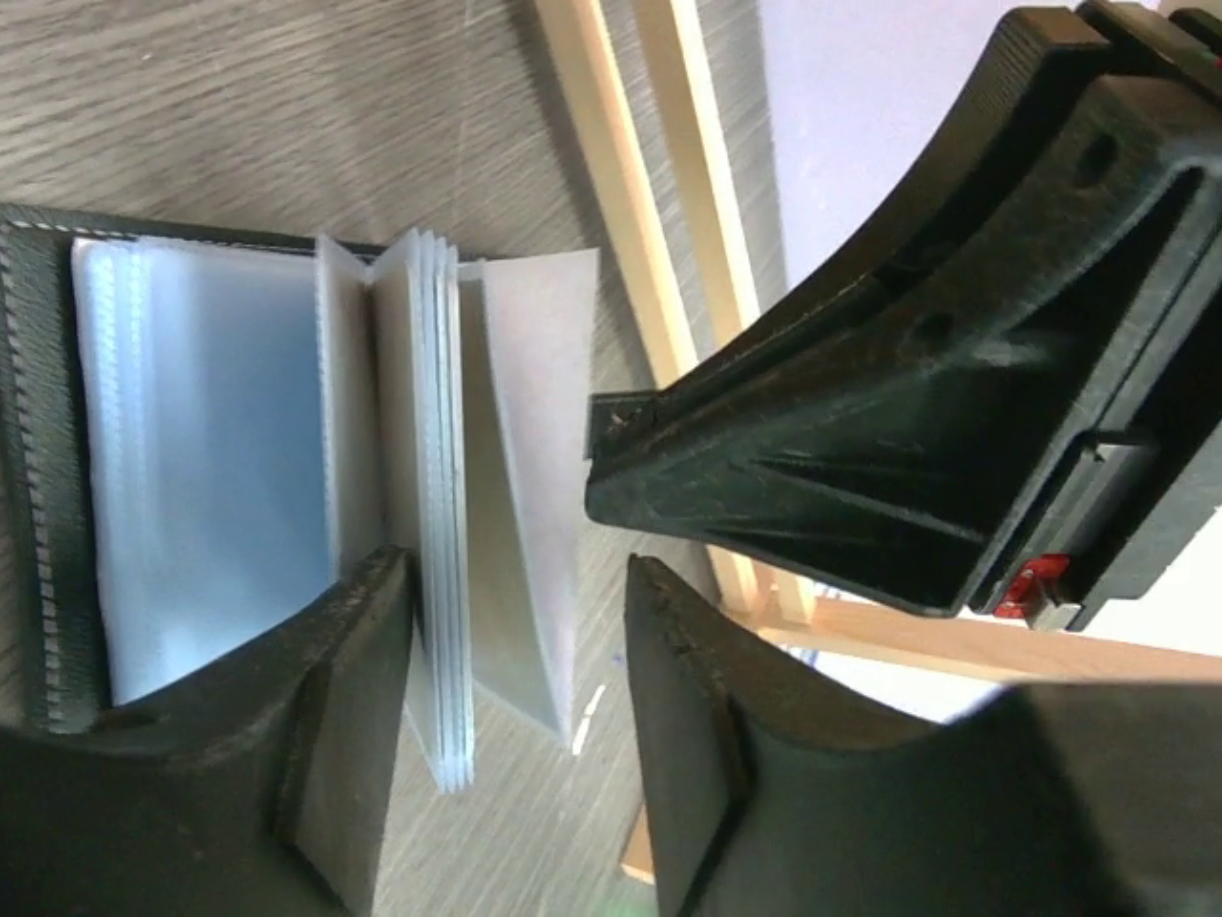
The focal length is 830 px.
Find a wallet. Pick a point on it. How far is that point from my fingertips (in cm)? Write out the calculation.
Where the fingertips would meet: pixel (514, 563), depth ≈ 14.9 cm
Wallet: pixel (289, 400), depth ≈ 16.1 cm
Forward = object depth − fingertip depth = 16.1 − 14.9 = 1.2 cm
Right of the fingertips ≈ -4.4 cm
Down from the fingertips ≈ -3.0 cm
Distance = √(forward² + right² + down²) = √(1.2² + (-4.4)² + (-3.0)²) = 5.5 cm
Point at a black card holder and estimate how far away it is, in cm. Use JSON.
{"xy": [25, 234], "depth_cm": 12.4}
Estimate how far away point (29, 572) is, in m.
0.13
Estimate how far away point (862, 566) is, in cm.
16.8
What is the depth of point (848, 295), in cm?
15.5
